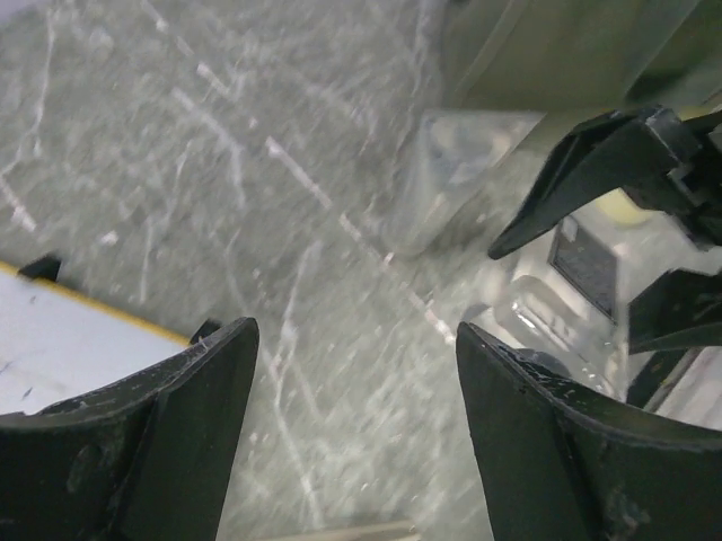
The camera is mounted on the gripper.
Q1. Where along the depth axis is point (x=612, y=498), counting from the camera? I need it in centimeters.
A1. 5.9 centimeters.

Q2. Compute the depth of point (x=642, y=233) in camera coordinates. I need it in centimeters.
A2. 49.4 centimeters.

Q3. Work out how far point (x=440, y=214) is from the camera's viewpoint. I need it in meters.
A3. 0.357 meters.

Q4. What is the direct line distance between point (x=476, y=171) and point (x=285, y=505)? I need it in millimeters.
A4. 302 millimeters.

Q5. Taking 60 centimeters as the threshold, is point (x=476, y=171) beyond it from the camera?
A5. No.

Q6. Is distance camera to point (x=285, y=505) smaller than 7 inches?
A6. No.

